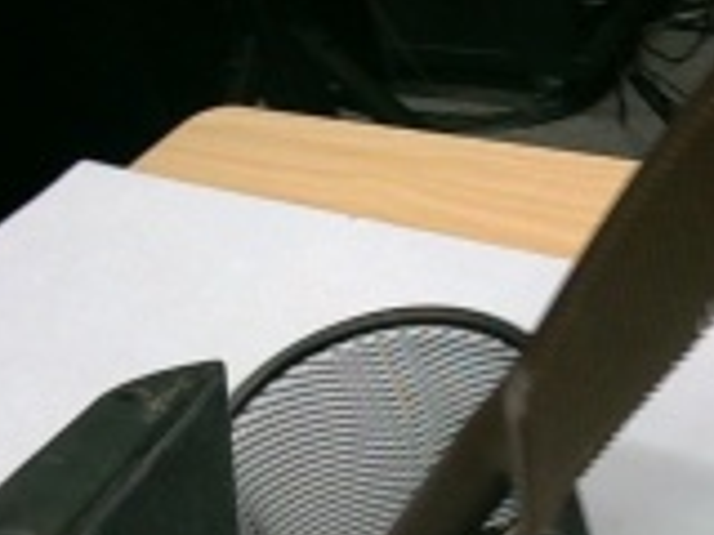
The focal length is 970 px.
Identify the one closer to the camera: the comb at (689, 242) or the spot at pixel (87, 296).
A: the comb at (689, 242)
B: the spot at pixel (87, 296)
A
Does the spot at pixel (381, 381) appear closer to the camera than the spot at pixel (684, 158) in this picture?
A: Yes
B: No
B
Could you estimate how far the spot at pixel (122, 113) is from the camera?
A: 242.2cm
B: 158.6cm
C: 565.4cm
D: 370.1cm
B
Where along the depth axis is the spot at pixel (11, 385), counting from the camera?
A: 44.0cm
B: 24.9cm
C: 14.0cm
D: 7.9cm
A
Which is further off, the spot at pixel (586, 158) or the spot at pixel (537, 274)?
A: the spot at pixel (537, 274)
B: the spot at pixel (586, 158)
B
I want to know how far the comb at (689, 242) is from the spot at pixel (11, 385).
A: 17.6cm
B: 71.9cm
C: 35.5cm
D: 8.7cm
C
Could you tell me how far apart the spot at pixel (684, 158) and the spot at pixel (122, 113) really are?
A: 76.2cm
B: 209.5cm
C: 106.7cm
D: 149.5cm
D
